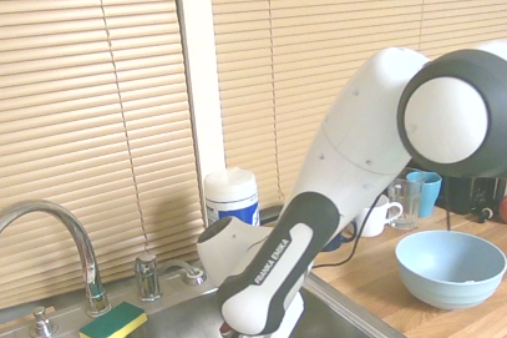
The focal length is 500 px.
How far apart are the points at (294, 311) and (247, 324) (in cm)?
25.6
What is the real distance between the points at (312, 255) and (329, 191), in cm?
8.0
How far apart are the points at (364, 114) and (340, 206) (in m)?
0.109
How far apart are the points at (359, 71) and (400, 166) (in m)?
0.113
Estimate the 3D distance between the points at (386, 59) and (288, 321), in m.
0.524
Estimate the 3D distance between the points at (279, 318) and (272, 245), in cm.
11.9
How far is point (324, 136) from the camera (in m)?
0.558
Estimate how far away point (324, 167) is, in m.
0.559
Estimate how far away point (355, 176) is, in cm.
54.7
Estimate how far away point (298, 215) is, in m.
0.569
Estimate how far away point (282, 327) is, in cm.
86.6
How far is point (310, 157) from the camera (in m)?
0.576
